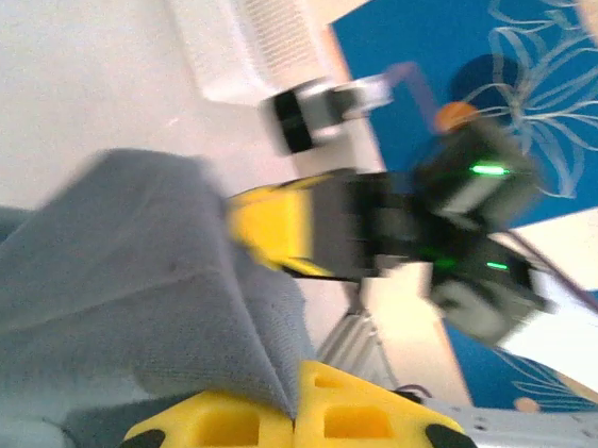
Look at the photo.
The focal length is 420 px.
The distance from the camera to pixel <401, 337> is 783 mm.
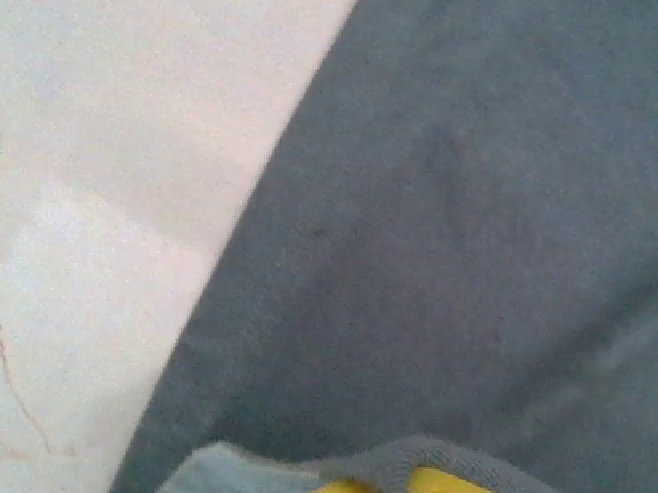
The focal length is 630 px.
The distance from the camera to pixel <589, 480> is 188 mm.
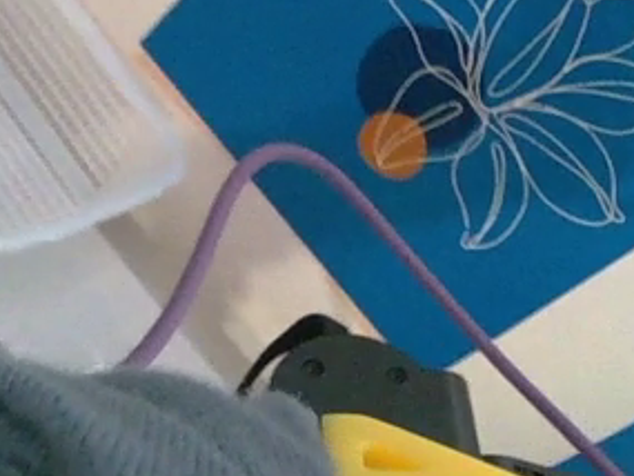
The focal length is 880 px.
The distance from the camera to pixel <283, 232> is 824 mm.
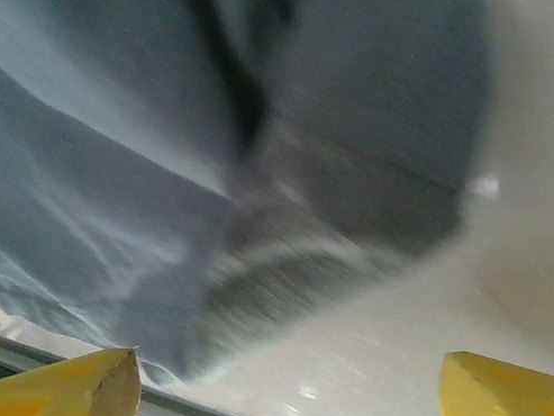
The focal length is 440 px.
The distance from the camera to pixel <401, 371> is 121 mm.
